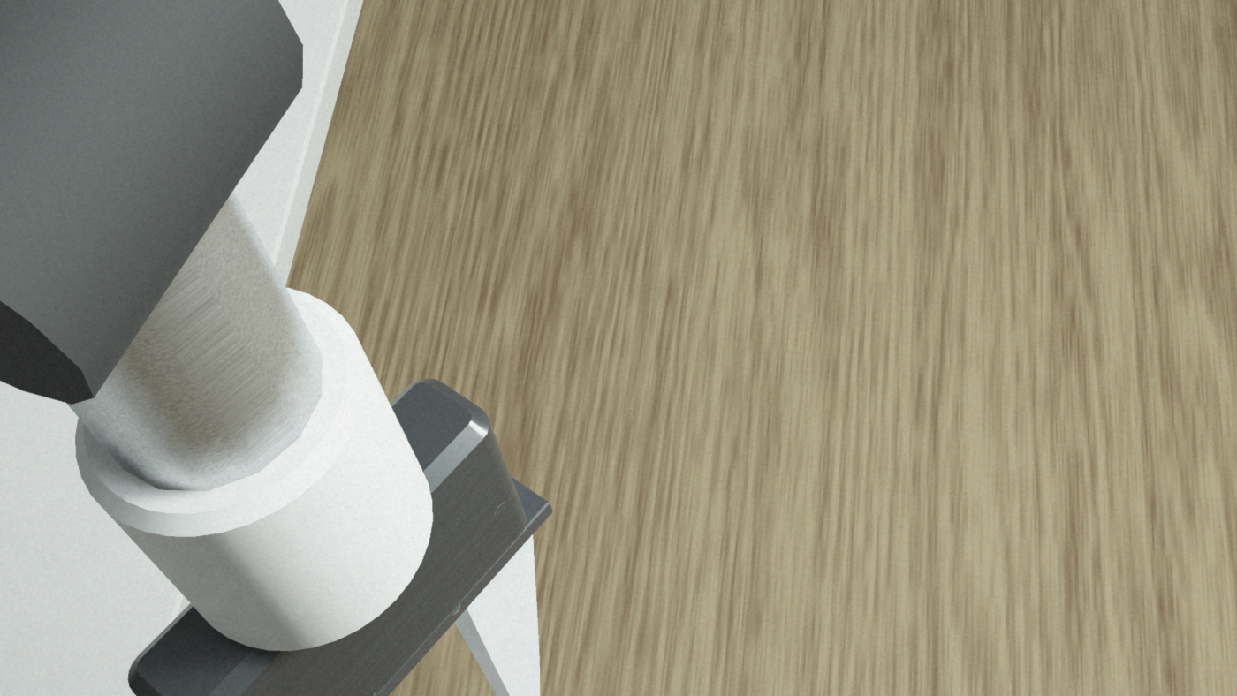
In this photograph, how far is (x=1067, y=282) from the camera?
1365 mm

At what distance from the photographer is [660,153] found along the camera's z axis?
1.42 m

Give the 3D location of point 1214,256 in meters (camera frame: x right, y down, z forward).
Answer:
(0.624, -0.096, 1.384)

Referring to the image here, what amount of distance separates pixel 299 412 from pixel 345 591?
0.151 feet

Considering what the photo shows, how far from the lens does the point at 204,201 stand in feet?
0.62

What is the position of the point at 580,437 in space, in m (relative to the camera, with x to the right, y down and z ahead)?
(-0.037, 0.086, 1.274)

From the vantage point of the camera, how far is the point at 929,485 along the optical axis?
49.77 inches

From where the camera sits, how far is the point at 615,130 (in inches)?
56.25

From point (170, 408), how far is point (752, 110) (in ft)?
4.19

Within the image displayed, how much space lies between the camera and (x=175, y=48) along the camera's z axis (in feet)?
0.58

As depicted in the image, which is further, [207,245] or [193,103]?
[207,245]

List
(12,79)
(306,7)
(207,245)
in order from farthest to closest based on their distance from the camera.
(306,7) > (207,245) > (12,79)

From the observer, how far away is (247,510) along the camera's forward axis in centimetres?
23.4

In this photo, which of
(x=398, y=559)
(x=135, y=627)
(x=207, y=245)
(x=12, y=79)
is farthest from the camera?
(x=135, y=627)

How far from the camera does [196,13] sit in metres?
0.18

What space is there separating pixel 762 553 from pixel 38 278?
3.617 ft

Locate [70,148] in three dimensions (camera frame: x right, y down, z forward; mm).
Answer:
(-70, -25, 168)

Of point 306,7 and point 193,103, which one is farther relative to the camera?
point 306,7

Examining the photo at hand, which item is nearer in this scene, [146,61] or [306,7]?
[146,61]

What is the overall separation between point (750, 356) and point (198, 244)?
1135 mm

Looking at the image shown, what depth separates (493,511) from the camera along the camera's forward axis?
330 mm

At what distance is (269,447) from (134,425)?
0.03 m
